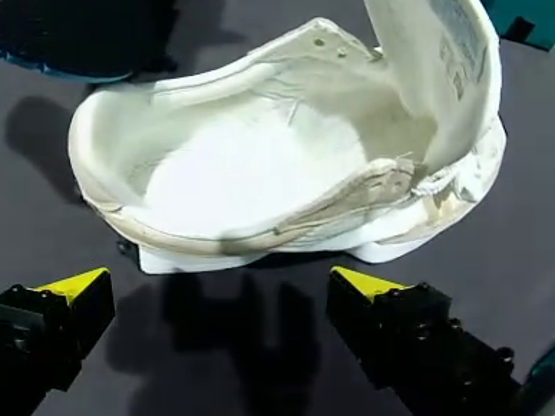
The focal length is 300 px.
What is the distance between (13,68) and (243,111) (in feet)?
0.968

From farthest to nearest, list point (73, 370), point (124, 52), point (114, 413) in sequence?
point (114, 413), point (124, 52), point (73, 370)

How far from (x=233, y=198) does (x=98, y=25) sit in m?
0.111

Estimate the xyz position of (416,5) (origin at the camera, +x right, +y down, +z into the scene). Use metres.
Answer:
(0.053, -0.067, 0.081)

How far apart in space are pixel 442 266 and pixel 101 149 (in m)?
0.235

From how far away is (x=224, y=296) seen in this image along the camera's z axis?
0.624 ft

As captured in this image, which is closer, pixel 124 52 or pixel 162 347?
pixel 124 52

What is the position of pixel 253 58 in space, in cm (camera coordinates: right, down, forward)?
(-1.0, -7.0, 13.0)

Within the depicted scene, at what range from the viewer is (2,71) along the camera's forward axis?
213 millimetres

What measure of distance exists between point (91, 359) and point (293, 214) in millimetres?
178

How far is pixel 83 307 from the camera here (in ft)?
0.259

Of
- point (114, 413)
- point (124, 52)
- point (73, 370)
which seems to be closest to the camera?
point (73, 370)

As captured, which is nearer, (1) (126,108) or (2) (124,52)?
(2) (124,52)

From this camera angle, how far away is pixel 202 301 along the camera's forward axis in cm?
18.8

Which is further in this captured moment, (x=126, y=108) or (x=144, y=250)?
(x=144, y=250)

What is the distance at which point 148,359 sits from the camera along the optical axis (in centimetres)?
17.3

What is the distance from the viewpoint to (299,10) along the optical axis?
26.4 cm

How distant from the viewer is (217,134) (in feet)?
0.524

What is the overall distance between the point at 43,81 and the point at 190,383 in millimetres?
302

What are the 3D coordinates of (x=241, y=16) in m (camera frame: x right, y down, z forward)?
(-0.029, -0.186, 0.255)

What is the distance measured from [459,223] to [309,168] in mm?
144

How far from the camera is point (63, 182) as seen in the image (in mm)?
195

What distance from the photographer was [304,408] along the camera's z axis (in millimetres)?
175
